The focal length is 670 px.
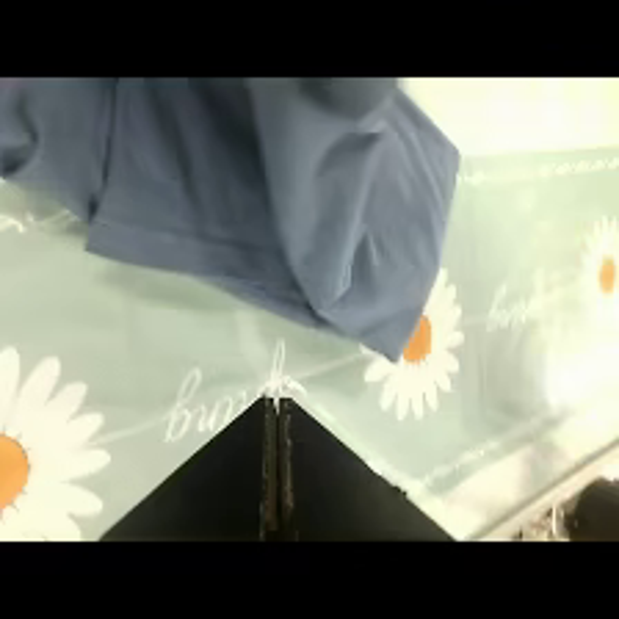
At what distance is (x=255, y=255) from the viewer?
40.1 centimetres

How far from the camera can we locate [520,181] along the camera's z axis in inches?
22.80

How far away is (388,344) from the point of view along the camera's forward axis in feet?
1.58

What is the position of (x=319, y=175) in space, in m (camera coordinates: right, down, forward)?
(0.020, -0.094, 0.430)

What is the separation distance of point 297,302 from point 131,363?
0.12 metres

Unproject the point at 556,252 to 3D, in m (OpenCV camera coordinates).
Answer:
(0.253, -0.064, 0.626)

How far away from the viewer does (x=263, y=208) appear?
0.40 m

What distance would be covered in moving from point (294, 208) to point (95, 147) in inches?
5.23

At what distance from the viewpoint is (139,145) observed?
1.143 feet

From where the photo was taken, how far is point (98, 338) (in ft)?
1.12

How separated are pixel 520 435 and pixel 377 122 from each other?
31.8 cm

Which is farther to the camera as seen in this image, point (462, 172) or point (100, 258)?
point (462, 172)

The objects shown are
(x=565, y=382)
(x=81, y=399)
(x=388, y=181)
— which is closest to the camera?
(x=81, y=399)

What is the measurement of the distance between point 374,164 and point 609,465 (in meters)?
0.46

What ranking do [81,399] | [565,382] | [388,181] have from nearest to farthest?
[81,399], [388,181], [565,382]

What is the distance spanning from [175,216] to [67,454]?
0.450ft

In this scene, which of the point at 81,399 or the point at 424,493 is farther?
the point at 424,493

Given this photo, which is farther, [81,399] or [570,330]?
[570,330]

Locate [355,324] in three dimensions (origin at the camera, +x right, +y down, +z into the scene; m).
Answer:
(0.046, 0.003, 0.458)

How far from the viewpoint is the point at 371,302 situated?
46.8cm

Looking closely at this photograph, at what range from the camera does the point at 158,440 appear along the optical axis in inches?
14.40

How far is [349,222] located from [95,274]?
0.604ft

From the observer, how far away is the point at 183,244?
369 millimetres
